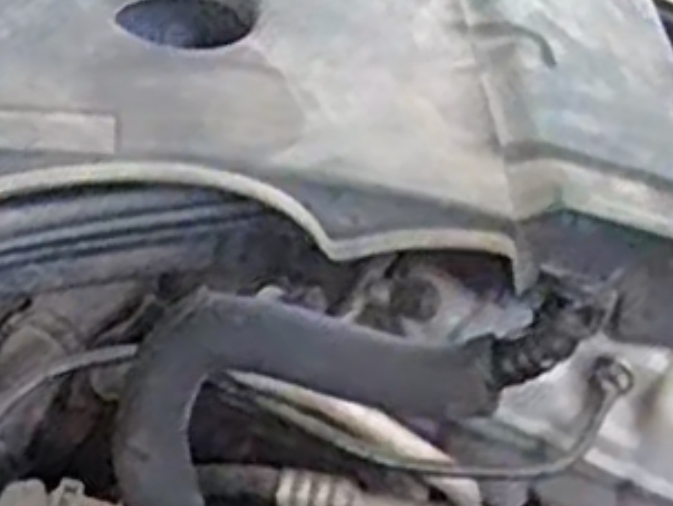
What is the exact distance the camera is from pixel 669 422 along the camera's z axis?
0.730 m

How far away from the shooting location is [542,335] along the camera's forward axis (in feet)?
1.661

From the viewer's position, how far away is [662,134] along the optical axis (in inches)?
30.43

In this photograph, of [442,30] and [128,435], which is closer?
[128,435]

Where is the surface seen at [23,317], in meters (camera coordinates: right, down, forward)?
(-0.173, 0.036, 0.745)

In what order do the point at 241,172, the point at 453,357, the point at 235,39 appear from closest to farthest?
the point at 453,357 < the point at 241,172 < the point at 235,39

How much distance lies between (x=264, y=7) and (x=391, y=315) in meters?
0.180

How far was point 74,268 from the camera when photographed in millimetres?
692

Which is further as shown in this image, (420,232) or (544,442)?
(544,442)

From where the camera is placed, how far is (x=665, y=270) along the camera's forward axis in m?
0.736

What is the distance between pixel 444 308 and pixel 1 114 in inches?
10.84

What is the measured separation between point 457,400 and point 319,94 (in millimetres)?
228

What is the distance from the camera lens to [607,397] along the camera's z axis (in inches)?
28.88

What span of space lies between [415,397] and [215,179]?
168mm

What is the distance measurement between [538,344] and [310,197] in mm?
182

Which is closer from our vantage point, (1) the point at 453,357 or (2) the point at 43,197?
(1) the point at 453,357

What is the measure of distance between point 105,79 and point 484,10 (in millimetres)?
245

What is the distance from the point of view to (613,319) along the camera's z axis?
754 millimetres

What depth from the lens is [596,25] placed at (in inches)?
32.20

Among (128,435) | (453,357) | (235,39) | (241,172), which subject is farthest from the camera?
(235,39)

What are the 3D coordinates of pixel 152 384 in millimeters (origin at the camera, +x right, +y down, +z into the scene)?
(-77, 55, 570)

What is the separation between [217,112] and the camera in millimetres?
665

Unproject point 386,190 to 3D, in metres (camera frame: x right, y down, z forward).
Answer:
(0.024, -0.031, 0.665)
